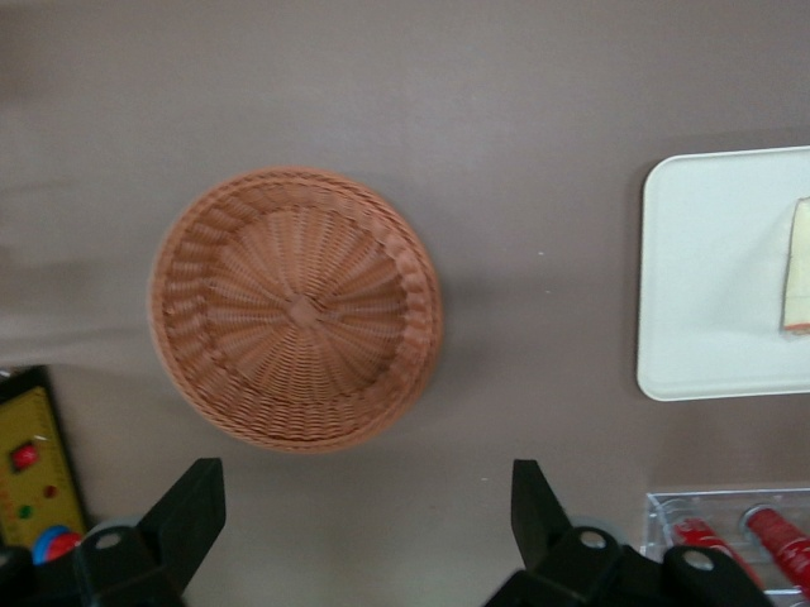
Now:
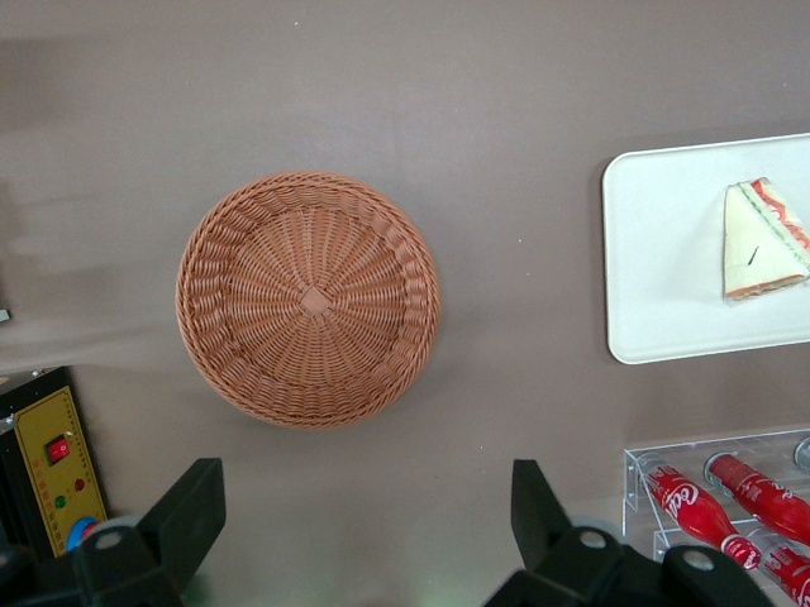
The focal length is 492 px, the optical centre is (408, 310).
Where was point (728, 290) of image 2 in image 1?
[787, 322]
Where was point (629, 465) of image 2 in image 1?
[651, 512]
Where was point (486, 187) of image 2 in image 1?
[505, 191]
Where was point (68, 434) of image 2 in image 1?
[39, 438]
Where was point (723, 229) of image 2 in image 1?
[788, 250]
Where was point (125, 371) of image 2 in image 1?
[103, 373]
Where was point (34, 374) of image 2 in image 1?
[4, 374]
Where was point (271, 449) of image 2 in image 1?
[255, 465]
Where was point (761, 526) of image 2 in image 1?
[803, 599]
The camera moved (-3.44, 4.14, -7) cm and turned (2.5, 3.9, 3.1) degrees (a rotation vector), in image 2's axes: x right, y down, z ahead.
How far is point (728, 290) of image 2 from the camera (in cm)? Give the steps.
Same point in image 1: (787, 322)
Lens distortion: small
Without the rotation = (787, 322) rotated by (-2.5, -3.9, -3.1) degrees = (737, 324)
Shift in y = 324 - 290 = 34 px
Pixels from centre = 324 - 310 = 14 px
Depth = (focal length * move down - pixels from centre * move ahead) / shift = (492 * 4.14 - 14 * (-7)) / 34 = (2036.88 - (-98)) / 34 = 2134.88 / 34 = 62.8 cm
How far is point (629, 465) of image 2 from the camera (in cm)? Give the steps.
Same point in image 1: (651, 512)
Lens distortion: small
Without the rotation = (651, 512) rotated by (-2.5, -3.9, -3.1) degrees = (625, 518)
Shift in y = 518 - 465 = 53 px
Pixels from centre = 518 - 310 = 208 px
Depth = (focal length * move down - pixels from centre * move ahead) / shift = (492 * 4.14 - 208 * (-7)) / 53 = (2036.88 - (-1456)) / 53 = 3492.88 / 53 = 65.9 cm
